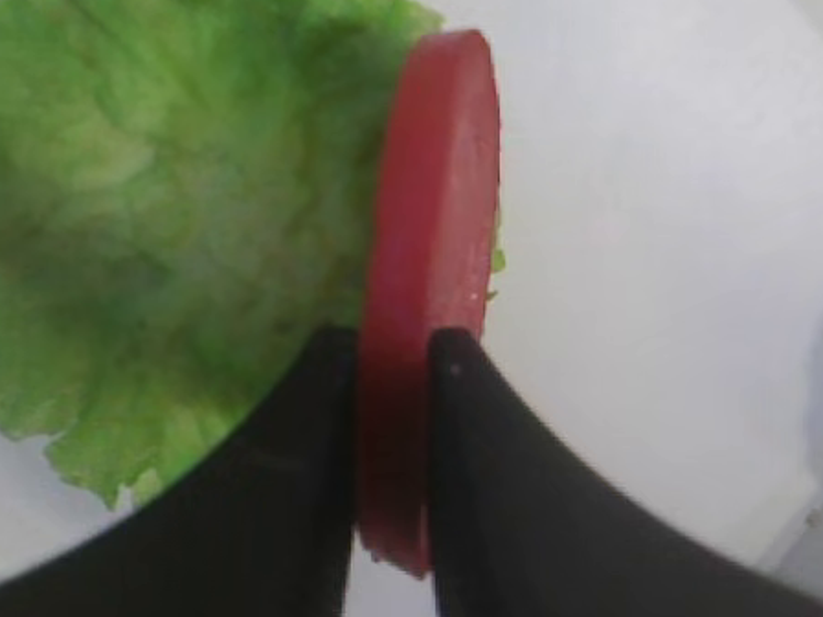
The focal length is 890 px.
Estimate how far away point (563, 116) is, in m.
0.195
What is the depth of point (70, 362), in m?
0.178
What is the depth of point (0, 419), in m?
0.178
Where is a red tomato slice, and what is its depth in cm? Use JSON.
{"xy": [430, 259], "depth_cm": 10.5}
